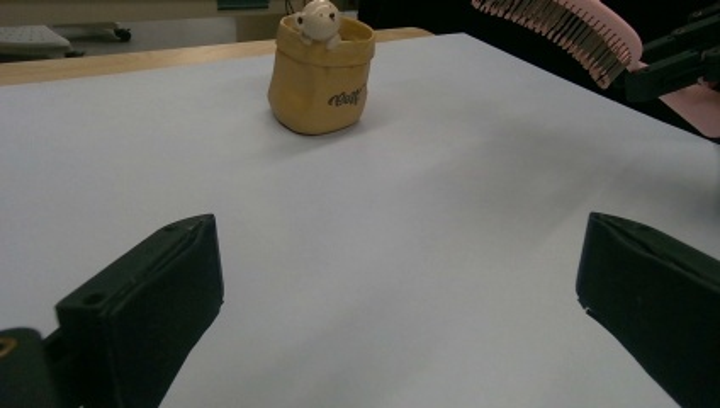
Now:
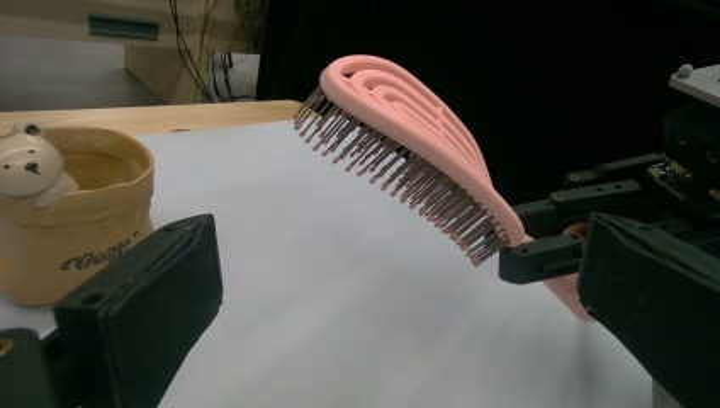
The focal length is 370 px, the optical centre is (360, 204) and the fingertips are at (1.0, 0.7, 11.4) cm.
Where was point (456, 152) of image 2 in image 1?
out of view
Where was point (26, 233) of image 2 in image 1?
[316, 72]
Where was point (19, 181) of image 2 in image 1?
[325, 25]
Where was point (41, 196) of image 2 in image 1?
[330, 41]
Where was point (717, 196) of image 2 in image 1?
out of view
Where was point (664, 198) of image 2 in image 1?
out of view
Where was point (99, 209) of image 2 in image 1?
[351, 58]
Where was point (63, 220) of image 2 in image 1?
[335, 63]
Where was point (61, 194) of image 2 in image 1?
[337, 42]
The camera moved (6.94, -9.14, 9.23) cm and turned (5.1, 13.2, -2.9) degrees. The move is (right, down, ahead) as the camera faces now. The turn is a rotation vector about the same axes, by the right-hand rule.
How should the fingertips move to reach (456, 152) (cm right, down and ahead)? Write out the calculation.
Same point in image 1: out of view, so can't triangulate
Estimated depth ≈ 16.3 cm
Right of the camera = (x - centre x) · depth / focal length = (456 - 360) · 16.3 / 370 = 4.2 cm
Down from the camera = (y - centre y) · depth / focal length = (152 - 204) · 16.3 / 370 = -2.3 cm
From the fingertips = (right, down, depth) - fingertips = (4.2, -2.3, 16.3) - (1.0, 0.7, 11.4) = (3.2, -3.0, 4.9) cm
Between the fingers? no
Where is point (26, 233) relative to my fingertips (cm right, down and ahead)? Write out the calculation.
Same point in image 1: (316, 72)
Lens distortion: small
Without the rotation = (316, 72) rotated by (-5.1, -13.2, 2.9) degrees = (234, 98)
Parallax in x = 234 - 26 = 208 px
Pixels from centre = 234 - 360 = -126 px
Depth = (focal length · move right - pixels from centre · move ahead) / parallax = (370 · 6.94 - (-126) · 9.23) / 208 = (2567.8 - (-1162.98)) / 208 = 3730.78 / 208 = 17.9 cm
Right of the camera = (x - centre x) · depth / focal length = (26 - 360) · 17.9 / 370 = -16.2 cm
Down from the camera = (y - centre y) · depth / focal length = (233 - 204) · 17.9 / 370 = 1.4 cm
From the fingertips = (right, down, depth) - fingertips = (-16.2, 1.4, 17.9) - (1.0, 0.7, 11.4) = (-17.2, 0.7, 6.5) cm
Between the fingers? no
